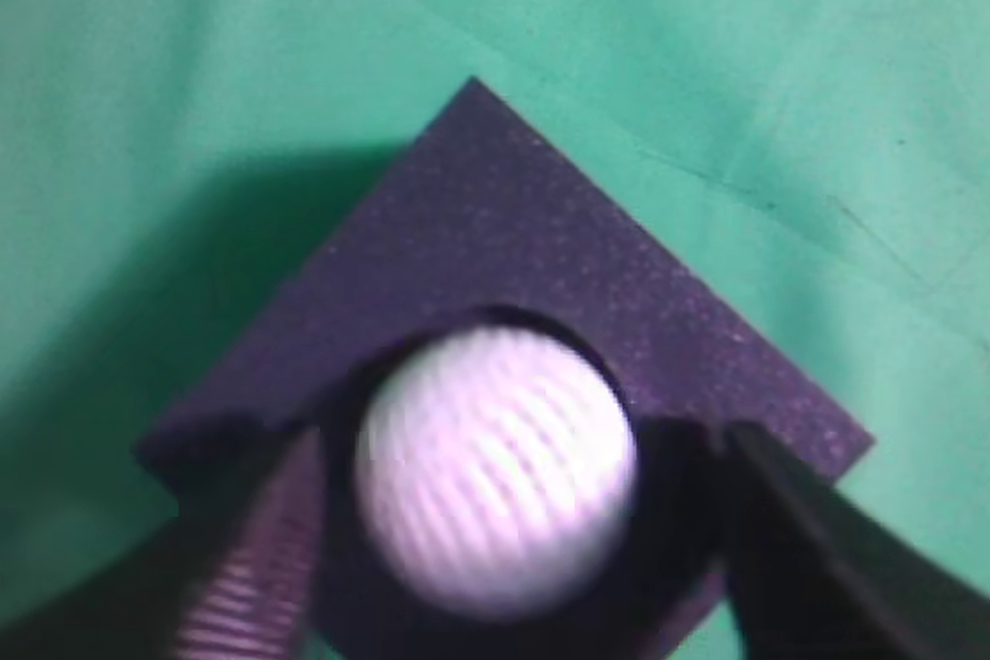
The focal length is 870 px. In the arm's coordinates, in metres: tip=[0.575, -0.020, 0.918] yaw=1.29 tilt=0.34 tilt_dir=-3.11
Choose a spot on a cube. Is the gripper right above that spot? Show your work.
Cube: pixel (571, 264)
Going straight down, the gripper lands at: (513, 412)
Gap right in the picture ≈ 0.007 m
Gap up in the picture ≈ 0.020 m
Picture right, in the arm's axes = (cos(yaw), sin(yaw)) = (cos(1.29), sin(1.29)) = (0.277, 0.961)
Picture up, in the arm's axes = (-sin(yaw), cos(yaw)) = (-0.961, 0.277)
Move = gap right · picture right + gap up · picture up = 0.007 · (0.277, 0.961) + 0.020 · (-0.961, 0.277) = (-0.017, 0.012) m
Goal = tip + move = (0.575, -0.020) + (-0.017, 0.012) = (0.558, -0.008) m
Distance to move = √((-0.017)² + 0.012²) = 0.021 m
Lined up (within 0.02 m)? 0.021 ≥ 0.02, so no
